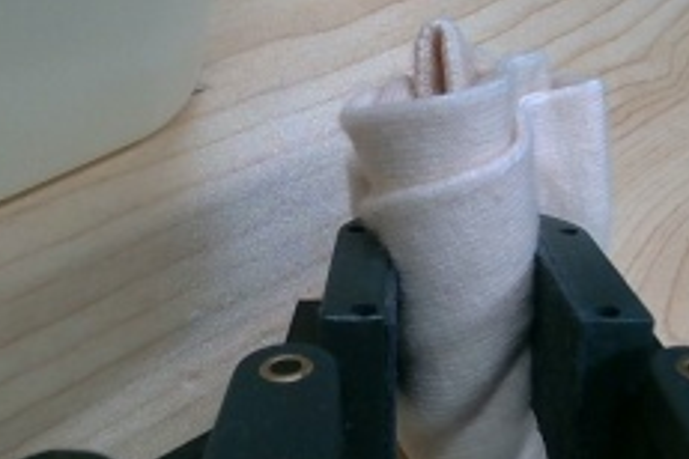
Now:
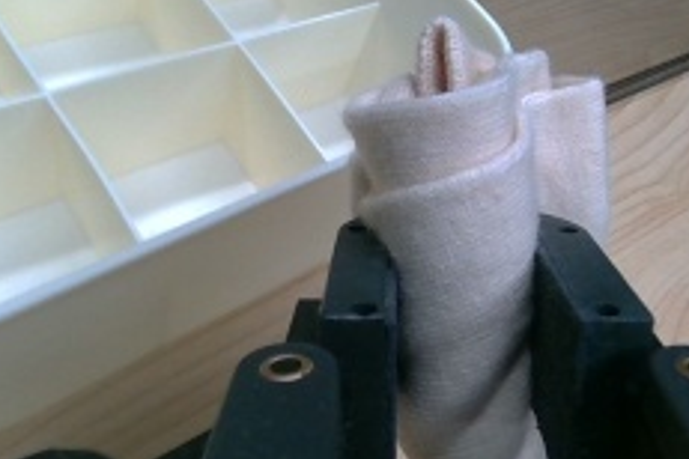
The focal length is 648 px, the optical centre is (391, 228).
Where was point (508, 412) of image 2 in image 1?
moved
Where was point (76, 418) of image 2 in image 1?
out of view
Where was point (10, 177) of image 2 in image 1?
out of view
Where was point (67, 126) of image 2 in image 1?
out of view
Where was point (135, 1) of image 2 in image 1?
out of view
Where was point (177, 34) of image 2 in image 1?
out of view
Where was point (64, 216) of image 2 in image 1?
out of view
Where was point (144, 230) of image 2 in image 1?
out of view
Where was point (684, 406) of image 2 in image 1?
on the gripper
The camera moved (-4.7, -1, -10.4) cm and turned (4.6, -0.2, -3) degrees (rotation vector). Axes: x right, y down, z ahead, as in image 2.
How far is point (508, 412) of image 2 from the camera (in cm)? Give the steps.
In image 1: it moved, so can't triangulate
Estimated depth ≈ 9.1 cm
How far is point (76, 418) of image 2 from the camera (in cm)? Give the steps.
In image 1: out of view, so can't triangulate
Estimated depth ≈ 17.5 cm
